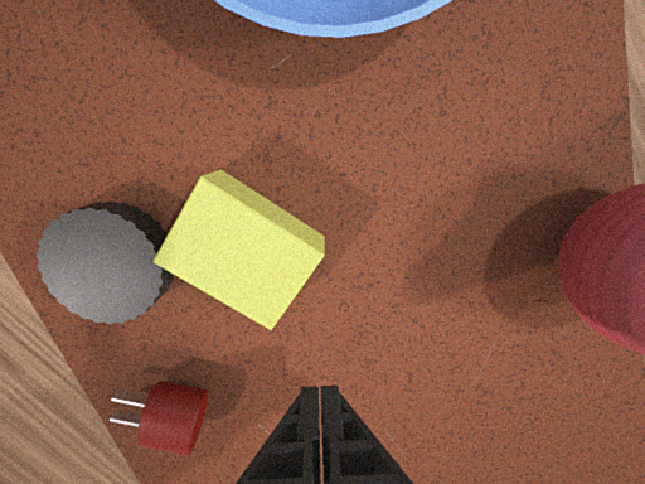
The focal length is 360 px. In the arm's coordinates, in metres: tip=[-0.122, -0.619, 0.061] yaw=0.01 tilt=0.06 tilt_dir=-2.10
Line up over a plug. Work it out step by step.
Plug: pixel (165, 416)
Where the gripper would land: (321, 334)
Offset right in the image ≈ -0.074 m
Offset up in the image ≈ -0.028 m
Image right, in the arm's axes = (cos(yaw), sin(yaw)) = (cos(0.01), sin(0.01)) = (1.000, 0.010)
Image up, in the arm's axes = (-sin(yaw), cos(yaw)) = (-0.010, 1.000)
Move = offset right × image right + offset up × image up = -0.074 × (1.000, 0.010) + (-0.028) × (-0.010, 1.000) = (-0.074, -0.029) m
Goal = tip + move = (-0.122, -0.619) + (-0.074, -0.029) = (-0.196, -0.648) m
Length of the move = √((-0.074)² + (-0.029)²) = 0.079 m
Lined up before moving (within 0.02 m)? 0.079 ≥ 0.02, so no
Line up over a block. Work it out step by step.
Block: pixel (241, 248)
Where the gripper would land: (321, 334)
Offset right in the image ≈ -0.029 m
Offset up in the image ≈ 0.056 m
Image right, in the arm's axes = (cos(yaw), sin(yaw)) = (cos(0.01), sin(0.01)) = (1.000, 0.010)
Image up, in the arm's axes = (-sin(yaw), cos(yaw)) = (-0.010, 1.000)
Move = offset right × image right + offset up × image up = -0.029 × (1.000, 0.010) + 0.056 × (-0.010, 1.000) = (-0.030, 0.056) m
Goal = tip + move = (-0.122, -0.619) + (-0.030, 0.056) = (-0.152, -0.563) m
Length of the move = √((-0.030)² + 0.056²) = 0.064 m
Lined up before moving (within 0.02 m)? 0.064 ≥ 0.02, so no
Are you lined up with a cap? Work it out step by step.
Cap: pixel (103, 261)
Where the gripper would land: (321, 334)
Offset right in the image ≈ -0.093 m
Offset up in the image ≈ 0.048 m
Image right, in the arm's axes = (cos(yaw), sin(yaw)) = (cos(0.01), sin(0.01)) = (1.000, 0.010)
Image up, in the arm's axes = (-sin(yaw), cos(yaw)) = (-0.010, 1.000)
Move = offset right × image right + offset up × image up = -0.093 × (1.000, 0.010) + 0.048 × (-0.010, 1.000) = (-0.093, 0.047) m
Goal = tip + move = (-0.122, -0.619) + (-0.093, 0.047) = (-0.215, -0.572) m
Length of the move = √((-0.093)² + 0.047²) = 0.104 m
Lined up (within 0.02 m)? 0.104 ≥ 0.02, so no
